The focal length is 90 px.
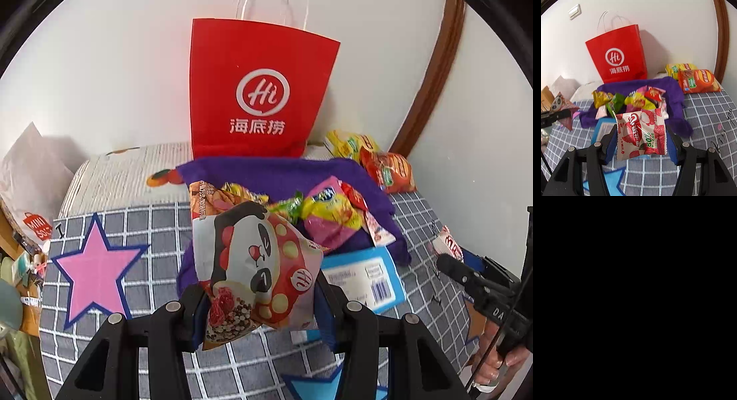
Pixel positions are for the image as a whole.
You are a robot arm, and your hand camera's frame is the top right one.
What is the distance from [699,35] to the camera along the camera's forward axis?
13.10 inches

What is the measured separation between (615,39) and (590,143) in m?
0.39

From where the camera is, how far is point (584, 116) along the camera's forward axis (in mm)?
301

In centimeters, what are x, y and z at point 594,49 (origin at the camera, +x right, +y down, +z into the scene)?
(-19.0, -20.9, 33.0)

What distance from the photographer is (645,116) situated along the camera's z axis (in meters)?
0.11

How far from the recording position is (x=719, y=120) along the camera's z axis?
0.21 m

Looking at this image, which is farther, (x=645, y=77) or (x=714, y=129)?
(x=645, y=77)

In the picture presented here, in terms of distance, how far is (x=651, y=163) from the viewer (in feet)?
0.61

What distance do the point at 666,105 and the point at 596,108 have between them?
0.884 ft

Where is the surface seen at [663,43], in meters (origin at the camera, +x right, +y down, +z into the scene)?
(0.124, -0.280, 0.405)

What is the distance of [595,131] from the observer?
8.80 inches

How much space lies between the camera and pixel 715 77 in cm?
46.4

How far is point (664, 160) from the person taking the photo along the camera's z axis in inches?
7.27

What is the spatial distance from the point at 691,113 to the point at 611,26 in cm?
52.3

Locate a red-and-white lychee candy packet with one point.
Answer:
[641,132]

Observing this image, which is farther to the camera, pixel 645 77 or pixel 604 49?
pixel 645 77

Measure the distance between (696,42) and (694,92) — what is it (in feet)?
1.00

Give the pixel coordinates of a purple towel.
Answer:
[670, 84]

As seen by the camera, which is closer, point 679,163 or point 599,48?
point 679,163
